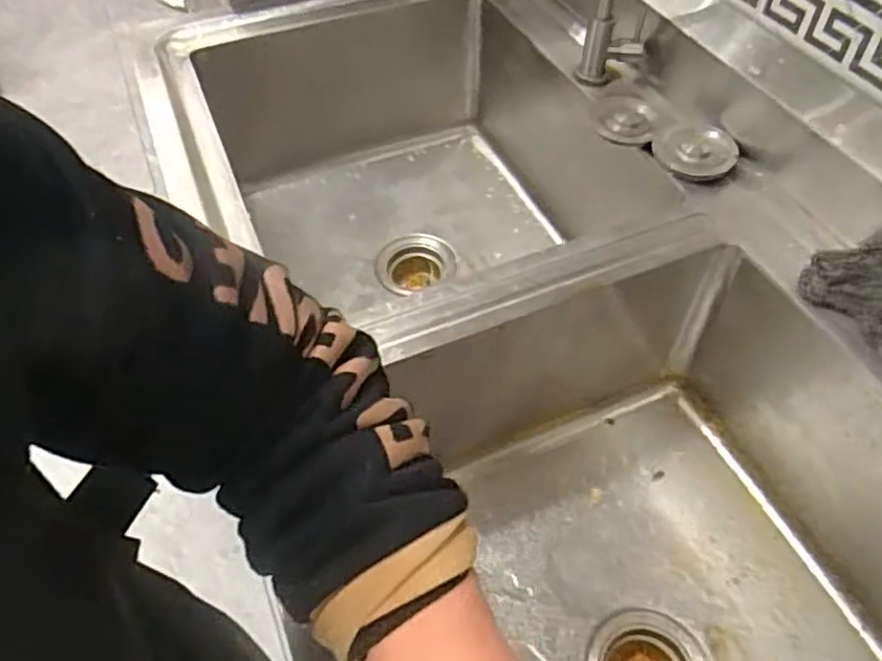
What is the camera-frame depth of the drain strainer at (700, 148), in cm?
74.1
